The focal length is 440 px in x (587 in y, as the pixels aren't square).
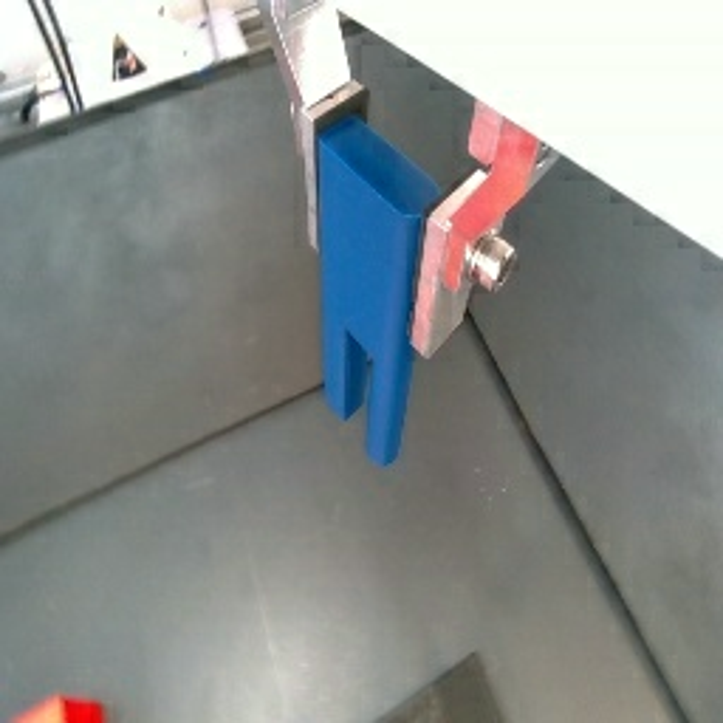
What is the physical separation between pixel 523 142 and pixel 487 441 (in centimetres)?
31.9

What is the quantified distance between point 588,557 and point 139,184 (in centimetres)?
41.5

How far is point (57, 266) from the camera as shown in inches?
13.34

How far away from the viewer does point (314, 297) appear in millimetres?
394

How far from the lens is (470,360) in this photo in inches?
16.68

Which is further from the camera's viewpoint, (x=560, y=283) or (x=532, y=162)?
(x=560, y=283)

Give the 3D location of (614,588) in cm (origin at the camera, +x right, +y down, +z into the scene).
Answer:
(20.0, 12.9, 33.4)

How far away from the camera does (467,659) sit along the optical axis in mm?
299

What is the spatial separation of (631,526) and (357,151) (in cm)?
31.5

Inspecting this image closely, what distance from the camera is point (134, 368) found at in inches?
14.41

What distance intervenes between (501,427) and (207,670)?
0.28m

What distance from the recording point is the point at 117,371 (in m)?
0.36

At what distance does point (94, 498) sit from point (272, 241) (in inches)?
8.97

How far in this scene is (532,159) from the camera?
94 millimetres

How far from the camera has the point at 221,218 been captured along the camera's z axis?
1.191ft

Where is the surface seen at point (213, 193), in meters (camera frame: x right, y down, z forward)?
(-0.114, -0.104, 0.358)

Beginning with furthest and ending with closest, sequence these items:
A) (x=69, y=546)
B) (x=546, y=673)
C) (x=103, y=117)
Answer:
(x=69, y=546)
(x=103, y=117)
(x=546, y=673)

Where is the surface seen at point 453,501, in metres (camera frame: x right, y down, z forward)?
(0.083, 0.085, 0.368)

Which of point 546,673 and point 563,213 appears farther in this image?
point 563,213

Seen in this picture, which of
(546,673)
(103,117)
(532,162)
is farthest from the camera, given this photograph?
(103,117)

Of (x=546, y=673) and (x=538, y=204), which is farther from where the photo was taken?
(x=538, y=204)

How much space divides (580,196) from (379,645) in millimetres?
311

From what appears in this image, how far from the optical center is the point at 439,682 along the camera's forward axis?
0.31 meters
